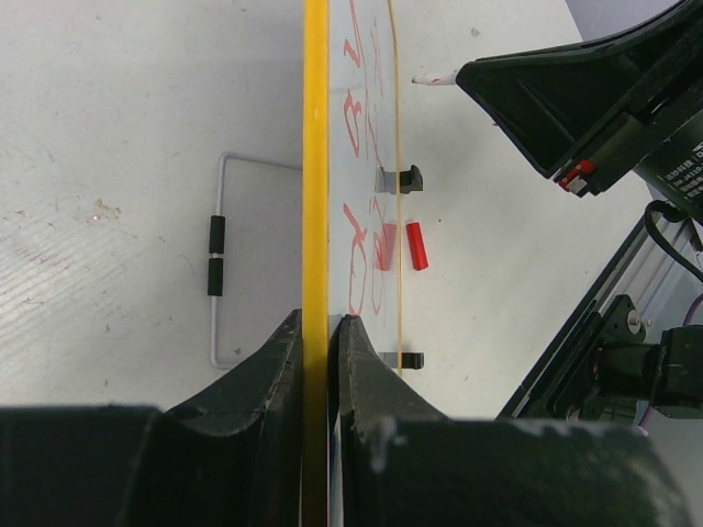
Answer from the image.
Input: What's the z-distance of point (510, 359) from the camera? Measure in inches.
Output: Close to 19.1 in.
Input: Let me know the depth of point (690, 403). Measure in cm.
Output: About 43.3 cm.
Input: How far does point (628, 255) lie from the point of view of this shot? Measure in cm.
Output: Point (628, 255) sits about 61.8 cm away.
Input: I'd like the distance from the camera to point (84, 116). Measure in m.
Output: The camera is 0.293 m from point (84, 116).
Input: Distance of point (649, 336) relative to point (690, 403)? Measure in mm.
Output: My estimate is 215 mm.
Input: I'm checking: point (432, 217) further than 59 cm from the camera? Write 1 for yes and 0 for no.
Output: 0
